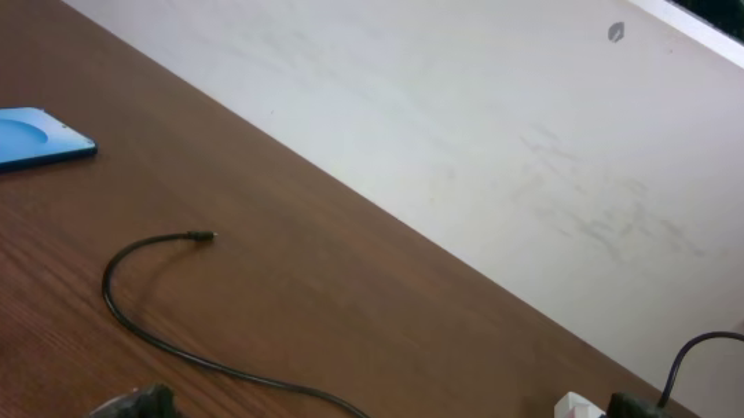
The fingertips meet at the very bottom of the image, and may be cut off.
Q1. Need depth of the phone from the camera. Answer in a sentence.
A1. From the viewpoint of this photo, the phone is 36.0 centimeters away.

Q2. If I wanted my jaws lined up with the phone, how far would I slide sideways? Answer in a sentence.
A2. The lateral move that lines the hand up with the phone is 31.4 centimeters left.

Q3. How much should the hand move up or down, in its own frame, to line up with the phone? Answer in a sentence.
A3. The gripper's vertical error to the phone, expressed in its own frame, is 0.2 centimeters up.

